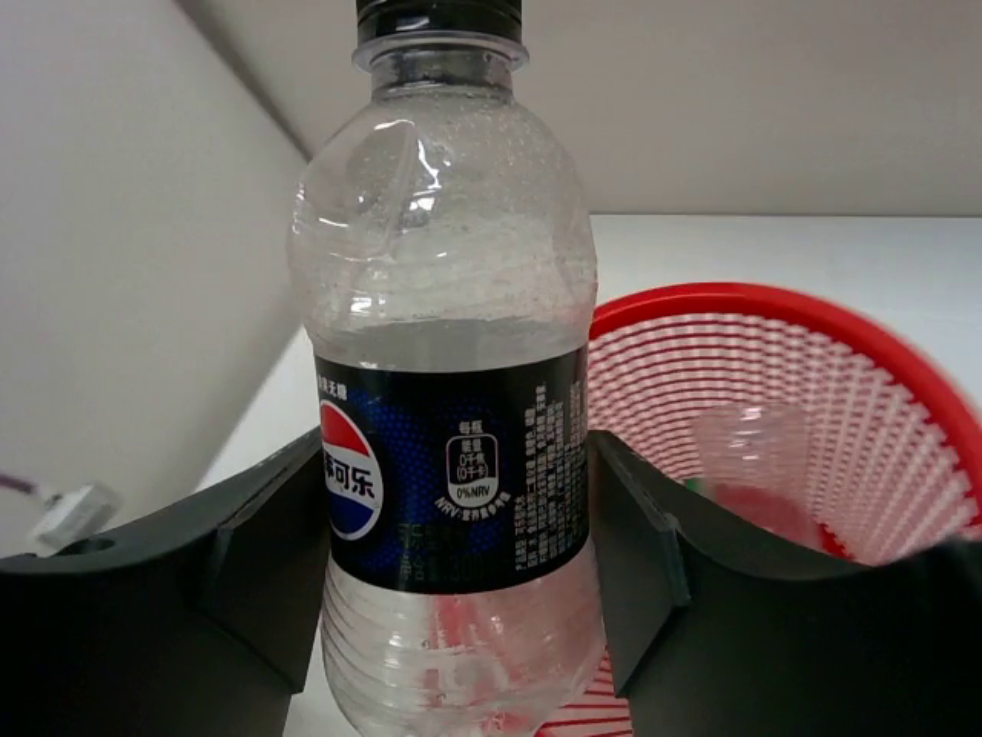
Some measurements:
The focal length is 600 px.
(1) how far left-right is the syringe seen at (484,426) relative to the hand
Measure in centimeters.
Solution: Not in the image
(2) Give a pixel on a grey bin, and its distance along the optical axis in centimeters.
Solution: Not visible
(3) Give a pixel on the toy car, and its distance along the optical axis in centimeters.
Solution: Can't see any toy car
